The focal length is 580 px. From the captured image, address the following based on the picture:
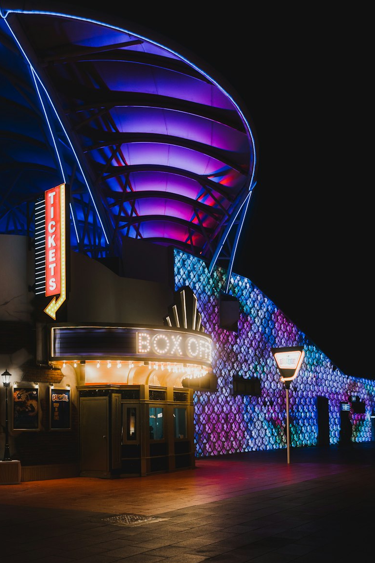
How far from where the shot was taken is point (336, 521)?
30.8 ft

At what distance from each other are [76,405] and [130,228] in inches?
1086

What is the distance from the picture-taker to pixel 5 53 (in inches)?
1044

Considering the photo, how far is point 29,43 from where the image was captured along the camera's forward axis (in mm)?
23513

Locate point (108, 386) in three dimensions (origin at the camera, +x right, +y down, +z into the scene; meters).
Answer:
(-2.43, 3.26, 17.64)

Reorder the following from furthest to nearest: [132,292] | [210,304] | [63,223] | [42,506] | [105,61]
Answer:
[210,304] > [105,61] > [132,292] > [63,223] > [42,506]

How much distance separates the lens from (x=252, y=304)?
36.8 m

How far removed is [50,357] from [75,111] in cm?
1460

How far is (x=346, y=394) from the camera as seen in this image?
4877 centimetres

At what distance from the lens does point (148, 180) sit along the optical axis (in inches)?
1502

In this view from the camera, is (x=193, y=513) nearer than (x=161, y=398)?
Yes

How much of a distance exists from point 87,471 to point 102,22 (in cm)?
1542

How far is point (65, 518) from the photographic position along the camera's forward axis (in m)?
10.1

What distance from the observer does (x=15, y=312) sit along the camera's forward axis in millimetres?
16899

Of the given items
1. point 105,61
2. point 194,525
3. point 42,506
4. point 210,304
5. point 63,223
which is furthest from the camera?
point 210,304

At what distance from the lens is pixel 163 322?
22327 millimetres

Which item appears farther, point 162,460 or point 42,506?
point 162,460

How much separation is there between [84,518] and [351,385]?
143 ft

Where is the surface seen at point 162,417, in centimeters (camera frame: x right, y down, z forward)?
(-84, 453, 1893)

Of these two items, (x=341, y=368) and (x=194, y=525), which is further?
(x=341, y=368)

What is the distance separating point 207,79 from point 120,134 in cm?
749

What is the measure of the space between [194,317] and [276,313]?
785 inches

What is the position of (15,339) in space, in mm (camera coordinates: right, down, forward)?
(-5050, 1694, 16735)
